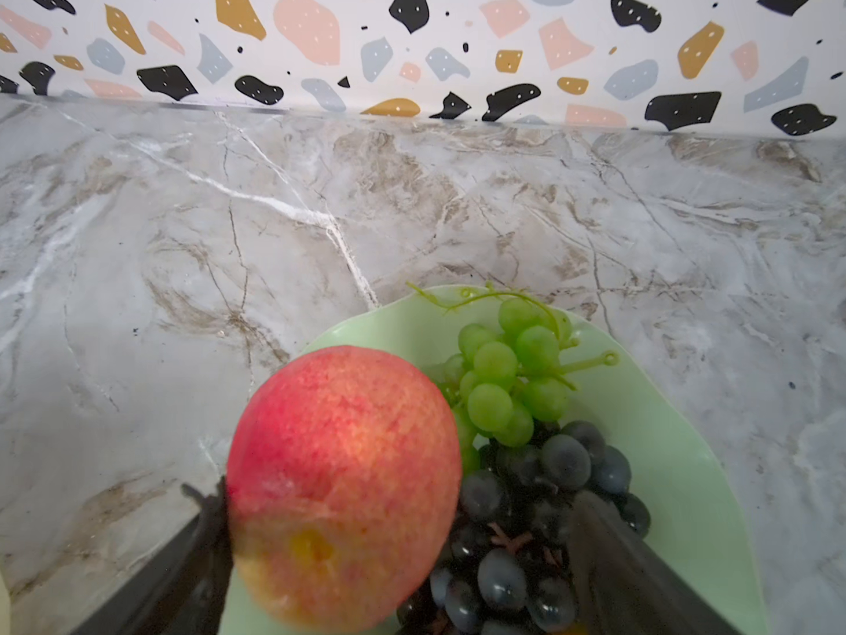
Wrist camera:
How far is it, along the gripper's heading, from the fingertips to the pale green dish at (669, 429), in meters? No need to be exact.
0.07 meters in the pointing direction.
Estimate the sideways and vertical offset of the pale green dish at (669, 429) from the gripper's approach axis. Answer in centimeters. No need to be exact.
Move 12 centimeters right and 4 centimeters down.
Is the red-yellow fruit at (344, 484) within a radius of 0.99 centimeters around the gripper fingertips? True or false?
False.
